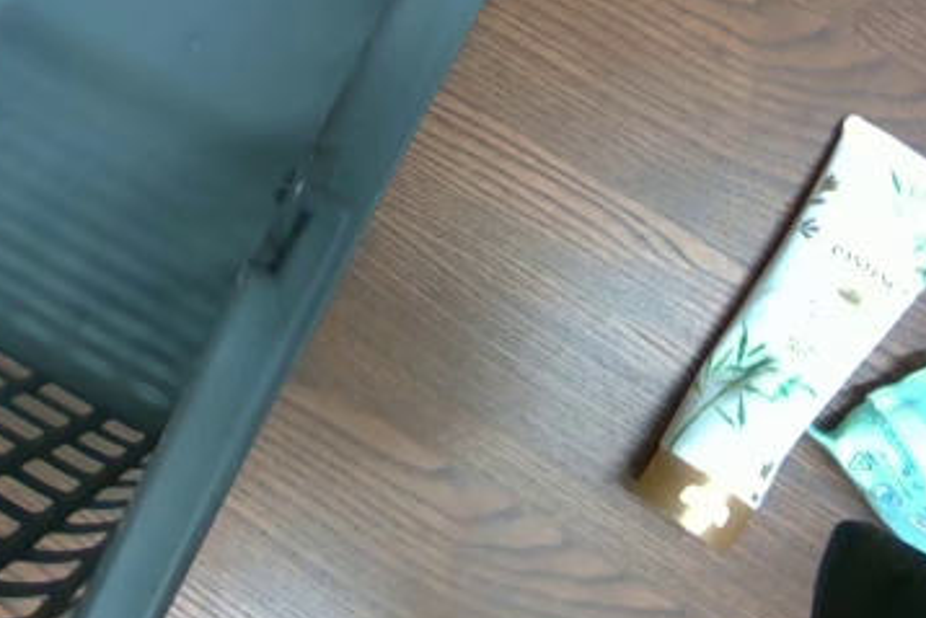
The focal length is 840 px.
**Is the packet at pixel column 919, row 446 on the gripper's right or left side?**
right

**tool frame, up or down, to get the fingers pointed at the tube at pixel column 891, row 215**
down

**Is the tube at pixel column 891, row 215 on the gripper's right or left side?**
right

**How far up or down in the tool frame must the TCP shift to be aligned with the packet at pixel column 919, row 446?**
down: 16.4 cm

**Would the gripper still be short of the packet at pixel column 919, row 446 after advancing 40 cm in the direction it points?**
no

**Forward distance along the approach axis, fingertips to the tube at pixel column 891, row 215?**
approx. 29.2 cm

